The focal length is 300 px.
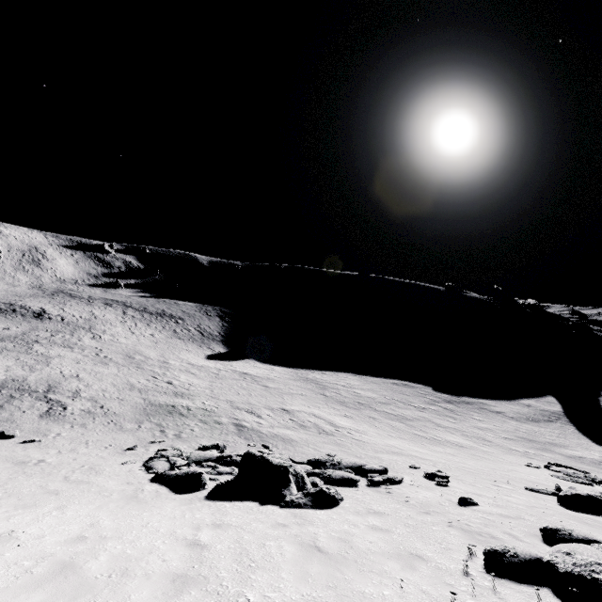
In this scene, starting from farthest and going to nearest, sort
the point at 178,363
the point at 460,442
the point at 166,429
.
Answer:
the point at 178,363, the point at 460,442, the point at 166,429

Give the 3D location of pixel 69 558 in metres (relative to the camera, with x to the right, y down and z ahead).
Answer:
(-4.00, 4.43, 5.19)

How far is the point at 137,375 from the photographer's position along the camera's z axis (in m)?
29.0

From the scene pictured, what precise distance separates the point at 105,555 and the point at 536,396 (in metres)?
57.7

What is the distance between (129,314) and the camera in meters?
57.9

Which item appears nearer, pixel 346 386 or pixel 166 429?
pixel 166 429

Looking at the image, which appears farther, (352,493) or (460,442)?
(460,442)

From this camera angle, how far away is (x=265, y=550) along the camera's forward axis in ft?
19.1

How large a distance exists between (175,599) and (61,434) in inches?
626

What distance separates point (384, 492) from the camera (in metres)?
10.3

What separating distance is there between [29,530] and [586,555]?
10920 mm

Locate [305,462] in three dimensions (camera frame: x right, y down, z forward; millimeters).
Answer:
(184, 7026, 13109)

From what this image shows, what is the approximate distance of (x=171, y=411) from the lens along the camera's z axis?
21594mm

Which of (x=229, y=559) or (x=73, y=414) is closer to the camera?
(x=229, y=559)

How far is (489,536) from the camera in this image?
7.07 m

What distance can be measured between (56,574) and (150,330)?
53.6m

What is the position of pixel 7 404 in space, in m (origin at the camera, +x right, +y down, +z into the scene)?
(-18.04, 6.40, 18.53)

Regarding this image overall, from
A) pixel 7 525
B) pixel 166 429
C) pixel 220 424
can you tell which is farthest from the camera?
pixel 220 424

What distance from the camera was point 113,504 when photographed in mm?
8141

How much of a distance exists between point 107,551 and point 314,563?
3780 millimetres

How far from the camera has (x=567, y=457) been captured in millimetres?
25031

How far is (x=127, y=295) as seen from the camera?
78.1 m

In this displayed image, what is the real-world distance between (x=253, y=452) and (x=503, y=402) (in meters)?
45.0
